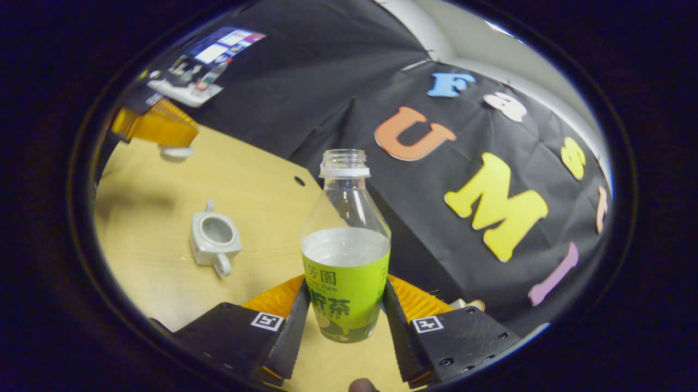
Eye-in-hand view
**Question:** What's the camera depth reading for pixel (x=404, y=236)?
**Answer:** 56.0 centimeters

**Question:** Which one is closer to the lens, pixel (x=390, y=73) or pixel (x=257, y=207), in this image?
**Answer:** pixel (x=257, y=207)

**Question:** Looking at this photo, is pixel (x=418, y=88) or pixel (x=401, y=182) farther from where the picture was taken?
**Answer:** pixel (x=418, y=88)

